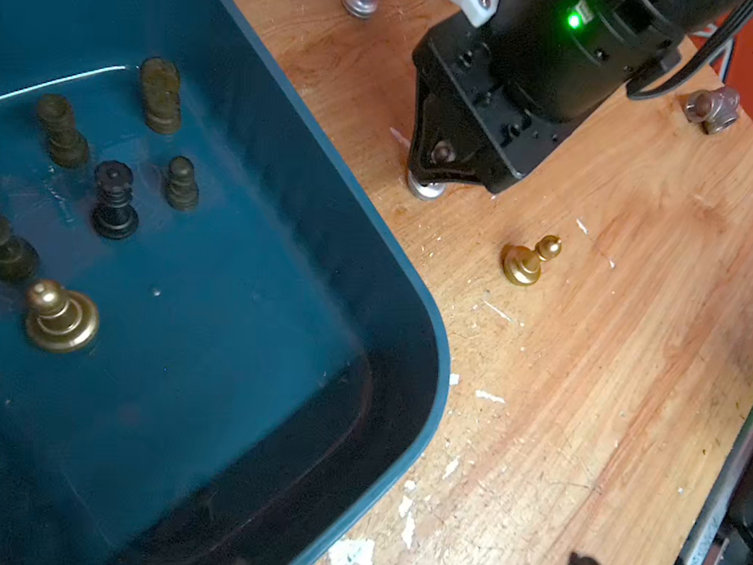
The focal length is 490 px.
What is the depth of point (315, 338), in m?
0.249
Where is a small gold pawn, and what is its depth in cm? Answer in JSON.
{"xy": [64, 320], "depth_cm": 19.3}
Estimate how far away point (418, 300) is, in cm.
20.7
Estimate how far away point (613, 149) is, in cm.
39.4
